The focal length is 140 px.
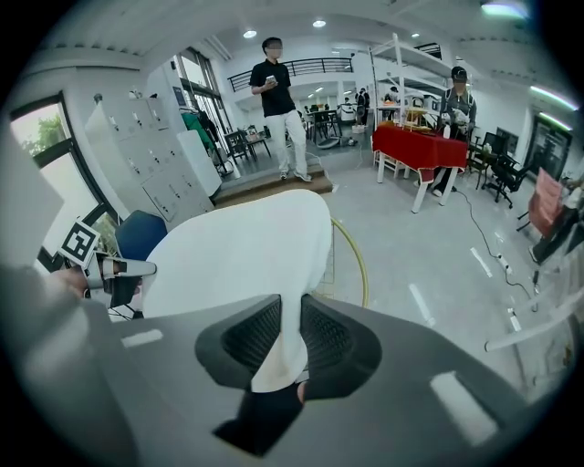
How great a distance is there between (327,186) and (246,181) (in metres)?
1.29

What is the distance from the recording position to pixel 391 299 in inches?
27.59

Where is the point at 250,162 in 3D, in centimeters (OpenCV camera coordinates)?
(-89.2, -142.8, 275.8)

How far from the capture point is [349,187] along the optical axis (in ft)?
5.64

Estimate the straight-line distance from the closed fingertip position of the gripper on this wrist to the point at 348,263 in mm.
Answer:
984

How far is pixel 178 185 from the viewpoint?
1266 mm

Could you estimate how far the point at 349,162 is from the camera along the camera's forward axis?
2.06m

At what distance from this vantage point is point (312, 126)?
3.17 m

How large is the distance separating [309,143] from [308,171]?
155.2cm

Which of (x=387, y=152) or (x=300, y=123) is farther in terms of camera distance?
(x=300, y=123)

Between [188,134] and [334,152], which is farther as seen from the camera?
[334,152]

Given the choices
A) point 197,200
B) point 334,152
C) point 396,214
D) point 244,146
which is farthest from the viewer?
point 244,146

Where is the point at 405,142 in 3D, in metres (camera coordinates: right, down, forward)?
(1.052, -0.794, 0.930)

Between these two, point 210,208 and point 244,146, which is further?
point 244,146

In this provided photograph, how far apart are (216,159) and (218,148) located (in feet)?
1.05

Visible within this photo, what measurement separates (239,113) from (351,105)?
4850 millimetres

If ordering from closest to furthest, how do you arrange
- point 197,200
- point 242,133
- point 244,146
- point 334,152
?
point 197,200, point 334,152, point 242,133, point 244,146

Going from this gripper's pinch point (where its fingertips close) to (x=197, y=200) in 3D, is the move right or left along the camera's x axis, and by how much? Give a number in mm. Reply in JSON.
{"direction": "left", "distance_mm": 1232}

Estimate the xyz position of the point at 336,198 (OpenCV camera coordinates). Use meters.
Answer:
(0.535, -0.363, 1.591)

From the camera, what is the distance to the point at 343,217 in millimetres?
1332

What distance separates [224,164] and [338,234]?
9.543ft

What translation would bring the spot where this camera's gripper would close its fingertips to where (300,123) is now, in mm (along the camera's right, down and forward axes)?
(113, -1290, 1285)

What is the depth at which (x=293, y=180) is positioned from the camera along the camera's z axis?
1.90 m

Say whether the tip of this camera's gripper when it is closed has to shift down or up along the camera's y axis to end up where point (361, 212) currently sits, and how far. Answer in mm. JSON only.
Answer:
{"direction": "up", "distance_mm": 213}

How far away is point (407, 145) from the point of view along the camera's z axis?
0.92 m

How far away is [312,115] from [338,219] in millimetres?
2757

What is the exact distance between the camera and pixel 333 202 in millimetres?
1549
